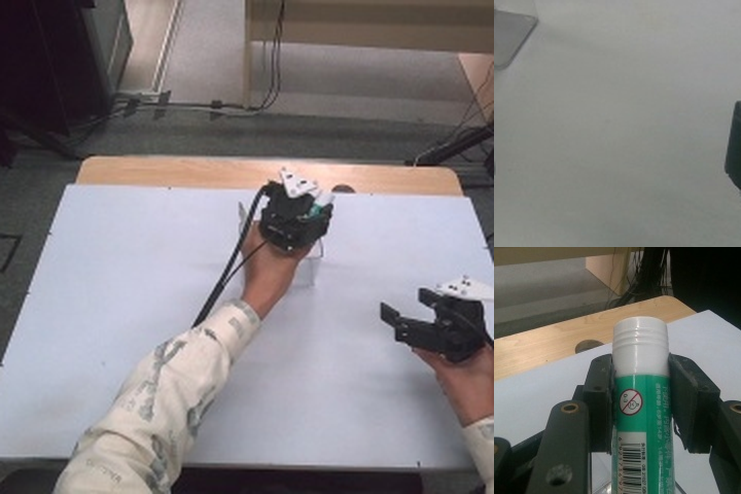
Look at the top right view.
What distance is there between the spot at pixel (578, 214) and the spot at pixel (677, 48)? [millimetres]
130 mm
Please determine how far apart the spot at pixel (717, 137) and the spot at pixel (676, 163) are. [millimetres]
28 mm
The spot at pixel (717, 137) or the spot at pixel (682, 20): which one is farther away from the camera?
The spot at pixel (682, 20)
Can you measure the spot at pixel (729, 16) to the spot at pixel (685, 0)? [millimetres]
35 mm
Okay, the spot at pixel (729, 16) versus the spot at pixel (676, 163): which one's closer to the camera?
The spot at pixel (676, 163)
